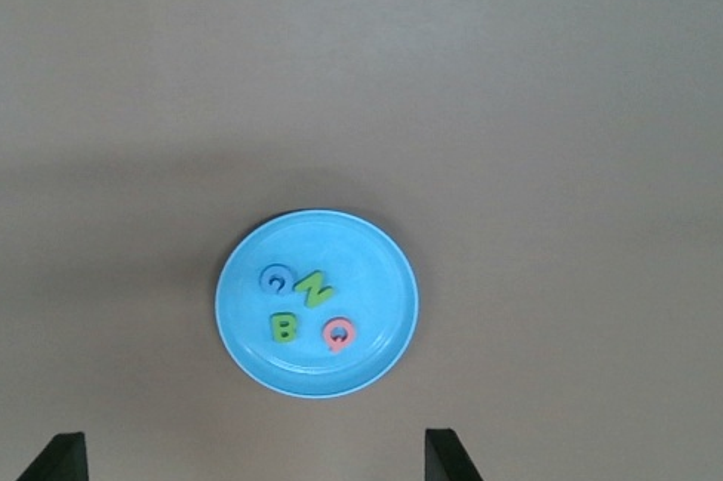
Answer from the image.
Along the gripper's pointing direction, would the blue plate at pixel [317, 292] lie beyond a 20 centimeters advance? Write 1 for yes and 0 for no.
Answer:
1
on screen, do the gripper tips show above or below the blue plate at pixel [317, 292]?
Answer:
below
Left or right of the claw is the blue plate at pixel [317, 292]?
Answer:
right
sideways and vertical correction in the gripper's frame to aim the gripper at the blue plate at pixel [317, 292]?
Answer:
3.9 centimeters right / 4.7 centimeters down
